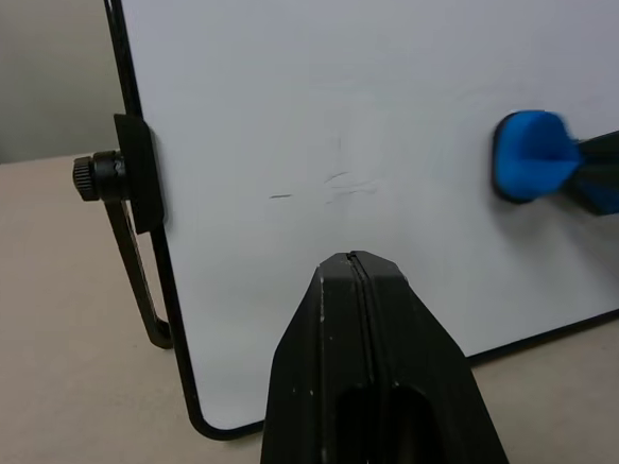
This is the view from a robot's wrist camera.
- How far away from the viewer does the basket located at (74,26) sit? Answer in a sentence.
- I'd need a view that shows the basket, and this one doesn't.
- I'd like the distance from the camera to the spot at (513,336). Answer in a sentence.
- I'd say 173mm.
- How far is the large glossy white whiteboard located at (392,103) from me, looking through this camera? Tell me briefly.
- Estimated at 137mm.
- Tell me whether the spot at (345,184) is closer to the camera than the spot at (138,44).
- nope
